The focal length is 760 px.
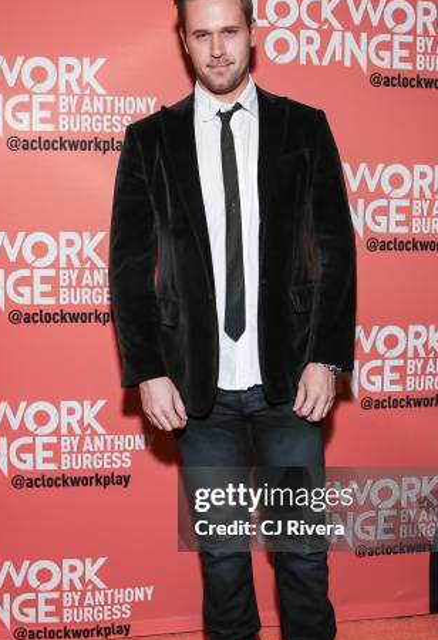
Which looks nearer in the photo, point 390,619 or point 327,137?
point 327,137

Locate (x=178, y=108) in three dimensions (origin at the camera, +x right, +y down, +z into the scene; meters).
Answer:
(-0.12, -0.61, 2.23)

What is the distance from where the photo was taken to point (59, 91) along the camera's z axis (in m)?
2.70

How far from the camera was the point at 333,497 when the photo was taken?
2962 mm

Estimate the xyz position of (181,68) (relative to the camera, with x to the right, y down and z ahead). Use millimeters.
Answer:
(-132, -884, 2749)

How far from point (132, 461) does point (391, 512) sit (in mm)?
1056

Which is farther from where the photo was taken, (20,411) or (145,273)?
(20,411)

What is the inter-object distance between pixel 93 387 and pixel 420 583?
154 centimetres

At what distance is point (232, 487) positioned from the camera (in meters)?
2.15

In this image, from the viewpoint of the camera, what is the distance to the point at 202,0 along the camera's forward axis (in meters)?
2.07

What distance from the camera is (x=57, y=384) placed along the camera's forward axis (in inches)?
110

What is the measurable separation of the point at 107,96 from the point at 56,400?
3.60 feet

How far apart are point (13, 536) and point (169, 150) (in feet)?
5.17

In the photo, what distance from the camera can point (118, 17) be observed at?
8.87 feet

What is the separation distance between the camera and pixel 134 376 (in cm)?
213

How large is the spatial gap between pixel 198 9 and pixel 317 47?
0.82 meters

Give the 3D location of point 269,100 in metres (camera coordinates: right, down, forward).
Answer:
(0.15, -0.63, 2.23)

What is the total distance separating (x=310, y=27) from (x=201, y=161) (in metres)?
0.92

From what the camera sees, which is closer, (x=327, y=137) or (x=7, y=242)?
(x=327, y=137)

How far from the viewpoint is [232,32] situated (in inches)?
81.8

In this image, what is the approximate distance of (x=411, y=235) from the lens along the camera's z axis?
290cm
